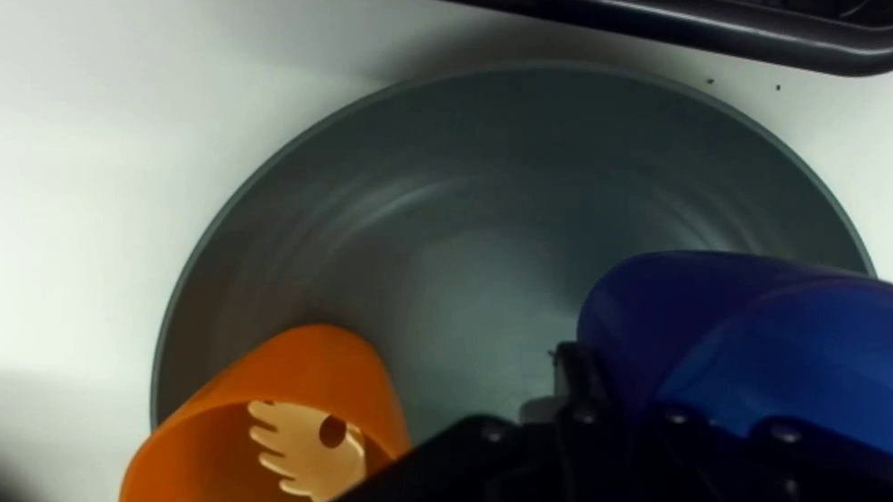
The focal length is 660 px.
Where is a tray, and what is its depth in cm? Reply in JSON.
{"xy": [464, 212], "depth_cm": 23.7}
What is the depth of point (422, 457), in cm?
11.3
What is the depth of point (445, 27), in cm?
21.9
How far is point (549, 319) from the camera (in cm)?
25.4
